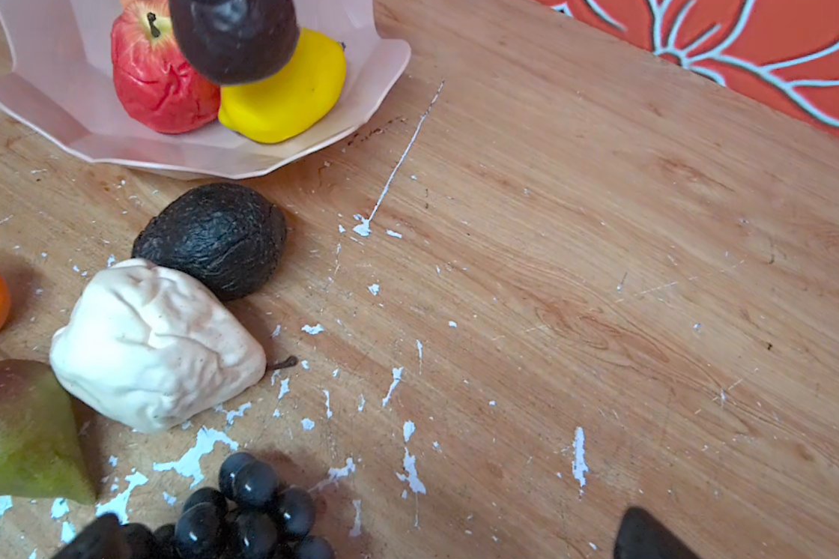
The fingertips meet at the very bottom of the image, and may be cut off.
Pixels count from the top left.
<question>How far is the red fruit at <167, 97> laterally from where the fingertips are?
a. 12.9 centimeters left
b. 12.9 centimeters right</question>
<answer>a</answer>
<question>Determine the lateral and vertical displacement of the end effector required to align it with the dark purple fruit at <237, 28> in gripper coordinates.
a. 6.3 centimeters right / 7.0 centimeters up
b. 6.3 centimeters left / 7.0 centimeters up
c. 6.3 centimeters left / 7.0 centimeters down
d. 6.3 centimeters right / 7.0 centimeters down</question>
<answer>b</answer>
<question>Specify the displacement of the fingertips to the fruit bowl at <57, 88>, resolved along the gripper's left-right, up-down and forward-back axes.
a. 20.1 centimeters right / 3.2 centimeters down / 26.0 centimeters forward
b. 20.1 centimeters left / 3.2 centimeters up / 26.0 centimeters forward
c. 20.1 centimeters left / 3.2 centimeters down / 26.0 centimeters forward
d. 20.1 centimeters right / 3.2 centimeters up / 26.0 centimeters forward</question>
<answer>b</answer>
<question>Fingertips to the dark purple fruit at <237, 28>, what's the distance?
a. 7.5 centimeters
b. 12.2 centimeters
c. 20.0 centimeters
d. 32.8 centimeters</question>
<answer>c</answer>
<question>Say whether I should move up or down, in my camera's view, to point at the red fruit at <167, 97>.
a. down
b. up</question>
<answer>b</answer>
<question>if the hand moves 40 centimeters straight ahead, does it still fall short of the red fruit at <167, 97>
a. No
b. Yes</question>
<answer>a</answer>
